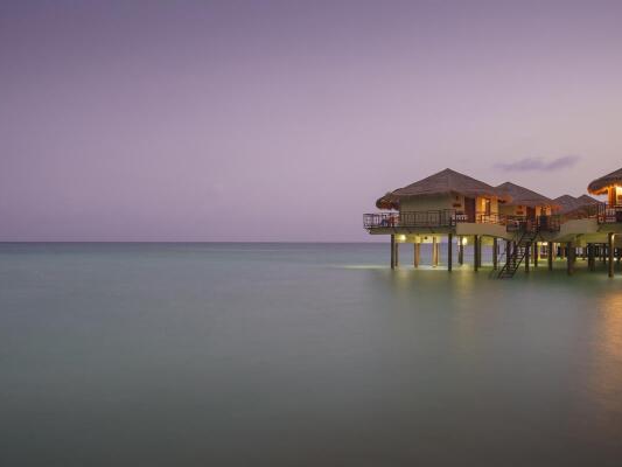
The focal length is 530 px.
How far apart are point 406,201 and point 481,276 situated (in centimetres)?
606

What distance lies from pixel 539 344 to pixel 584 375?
2.45m

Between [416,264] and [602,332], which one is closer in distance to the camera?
[602,332]

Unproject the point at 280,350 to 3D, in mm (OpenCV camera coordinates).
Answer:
(-610, 2346, 10632)

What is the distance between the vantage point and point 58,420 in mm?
6297

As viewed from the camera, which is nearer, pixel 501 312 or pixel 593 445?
pixel 593 445

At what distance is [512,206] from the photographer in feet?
120

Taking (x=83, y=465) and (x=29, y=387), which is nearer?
(x=83, y=465)

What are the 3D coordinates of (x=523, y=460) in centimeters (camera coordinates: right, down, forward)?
(205, 219, 523)

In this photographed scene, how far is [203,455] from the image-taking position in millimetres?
5384

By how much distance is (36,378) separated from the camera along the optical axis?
8.32 metres

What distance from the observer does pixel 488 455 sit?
17.5ft

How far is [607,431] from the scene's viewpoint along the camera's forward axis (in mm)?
6057

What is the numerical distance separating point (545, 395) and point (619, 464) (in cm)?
212

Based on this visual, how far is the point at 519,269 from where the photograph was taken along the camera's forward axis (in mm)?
34923

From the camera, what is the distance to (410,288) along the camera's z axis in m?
22.1

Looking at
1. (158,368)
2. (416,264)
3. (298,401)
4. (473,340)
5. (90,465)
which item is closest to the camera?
(90,465)

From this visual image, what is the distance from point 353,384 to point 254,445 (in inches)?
106

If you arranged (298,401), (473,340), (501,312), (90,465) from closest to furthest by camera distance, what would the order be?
(90,465)
(298,401)
(473,340)
(501,312)

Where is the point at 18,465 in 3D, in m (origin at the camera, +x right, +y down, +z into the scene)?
(-2.91, 2.30, 5.17)

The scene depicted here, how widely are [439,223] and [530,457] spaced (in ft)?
79.9

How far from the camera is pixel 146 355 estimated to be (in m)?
10.1

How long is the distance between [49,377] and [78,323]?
629 centimetres
